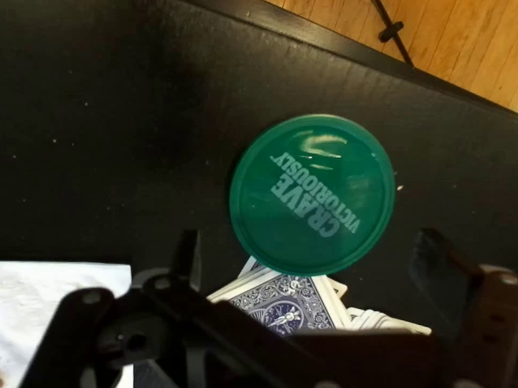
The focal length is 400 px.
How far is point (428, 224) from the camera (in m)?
0.233
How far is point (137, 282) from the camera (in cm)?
22.2
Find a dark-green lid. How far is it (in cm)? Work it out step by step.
Pixel: (312, 194)
Endpoints: (229, 195), (394, 195)
Apparent size = 394 − 229 = 165 px
Actual size ≈ 8.8 cm
Depth = focal length × actual size ÷ apparent size = 400 × 8.8 ÷ 165 = 21.3 cm
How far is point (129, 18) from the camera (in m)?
0.176
